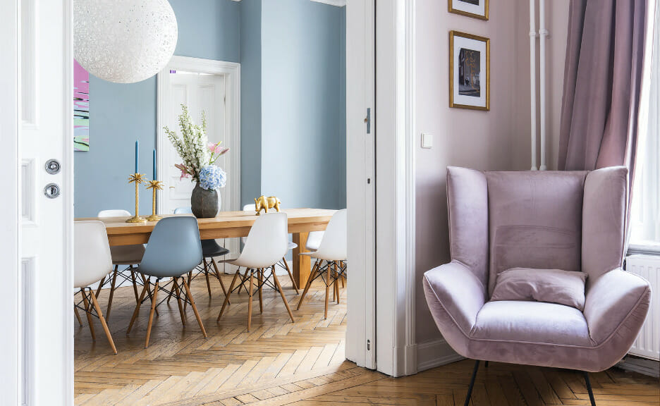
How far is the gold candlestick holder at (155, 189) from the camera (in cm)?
335.7
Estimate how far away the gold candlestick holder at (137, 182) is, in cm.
327.0
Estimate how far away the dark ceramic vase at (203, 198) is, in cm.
349.8
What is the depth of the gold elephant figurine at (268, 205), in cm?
392.0
